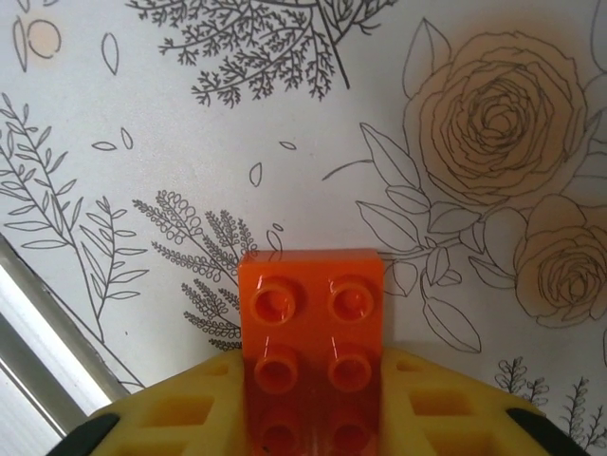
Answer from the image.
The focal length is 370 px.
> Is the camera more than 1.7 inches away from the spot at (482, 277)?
Yes.
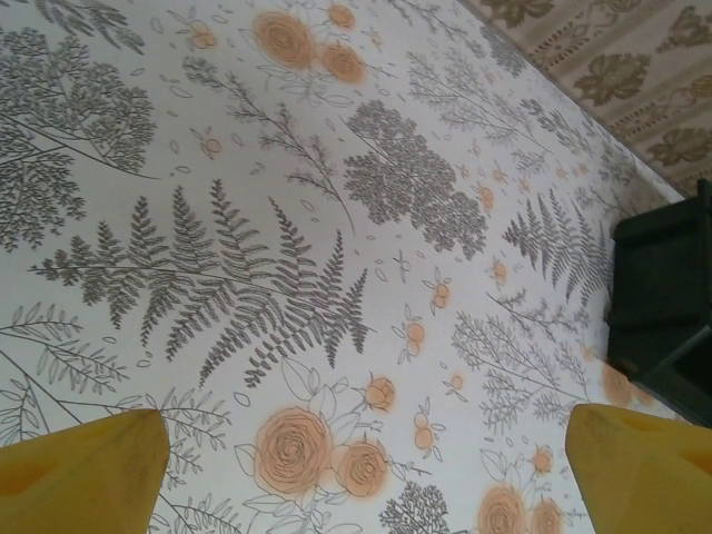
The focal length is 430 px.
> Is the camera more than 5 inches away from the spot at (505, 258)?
Yes.
